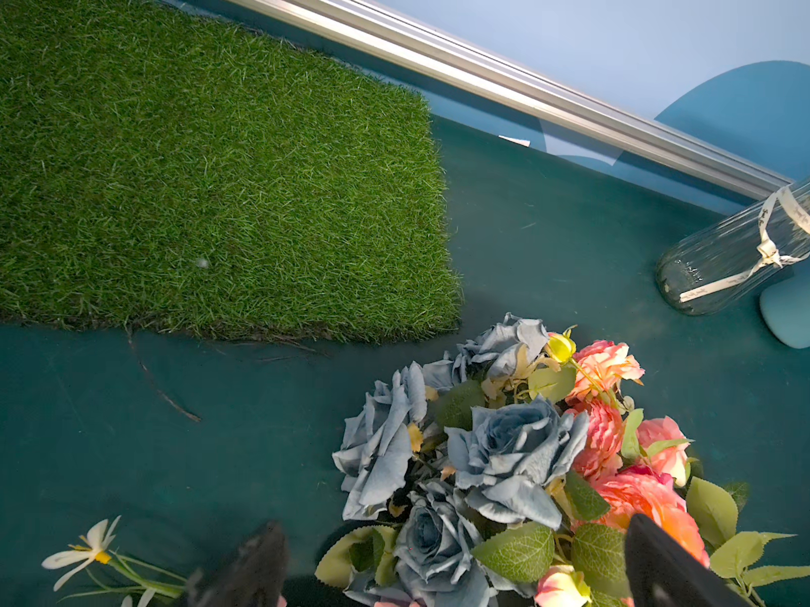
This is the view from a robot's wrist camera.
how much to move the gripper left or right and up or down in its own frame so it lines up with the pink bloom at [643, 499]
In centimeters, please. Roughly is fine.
Move the gripper 12 cm right and 10 cm down.
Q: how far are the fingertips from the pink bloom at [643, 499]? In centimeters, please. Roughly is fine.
18 cm away.
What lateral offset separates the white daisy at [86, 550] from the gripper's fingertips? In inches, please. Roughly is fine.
Just about 8 in left.
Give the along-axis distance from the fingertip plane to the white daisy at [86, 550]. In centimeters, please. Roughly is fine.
About 6 cm, forward only.
